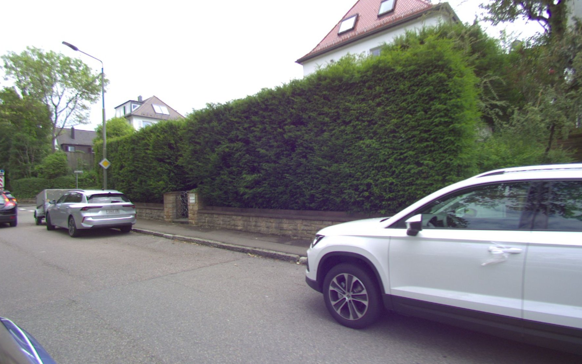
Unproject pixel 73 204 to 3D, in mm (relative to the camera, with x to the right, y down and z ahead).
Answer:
(-6840, 693, 10218)

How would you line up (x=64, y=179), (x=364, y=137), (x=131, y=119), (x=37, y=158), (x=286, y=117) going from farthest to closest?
(x=131, y=119), (x=37, y=158), (x=64, y=179), (x=286, y=117), (x=364, y=137)

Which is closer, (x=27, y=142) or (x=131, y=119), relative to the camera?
(x=27, y=142)

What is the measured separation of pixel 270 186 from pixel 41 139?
39.2 meters

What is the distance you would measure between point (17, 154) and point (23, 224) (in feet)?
78.3

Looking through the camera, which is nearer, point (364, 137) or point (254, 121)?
point (364, 137)

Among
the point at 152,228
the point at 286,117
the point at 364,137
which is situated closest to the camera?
the point at 364,137

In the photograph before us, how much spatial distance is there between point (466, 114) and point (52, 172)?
3542 cm

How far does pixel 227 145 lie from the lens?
9876 millimetres

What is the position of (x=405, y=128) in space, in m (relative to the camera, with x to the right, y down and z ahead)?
(2.29, -1.04, 6.54)

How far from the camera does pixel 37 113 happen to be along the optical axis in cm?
3573

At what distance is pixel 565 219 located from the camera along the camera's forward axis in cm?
236

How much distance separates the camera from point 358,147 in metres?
7.21

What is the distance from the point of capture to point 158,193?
42.4 ft

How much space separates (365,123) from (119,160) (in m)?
12.9

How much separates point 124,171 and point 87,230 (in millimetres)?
5056

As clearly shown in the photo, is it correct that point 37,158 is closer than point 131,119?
Yes

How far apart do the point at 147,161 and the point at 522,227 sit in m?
13.7

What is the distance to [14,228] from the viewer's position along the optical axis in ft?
40.8

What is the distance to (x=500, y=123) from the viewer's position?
7.16 meters

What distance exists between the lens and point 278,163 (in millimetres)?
8571

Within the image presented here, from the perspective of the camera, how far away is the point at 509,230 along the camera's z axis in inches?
99.9

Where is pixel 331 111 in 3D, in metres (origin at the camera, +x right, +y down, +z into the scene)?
(0.94, -1.60, 7.69)
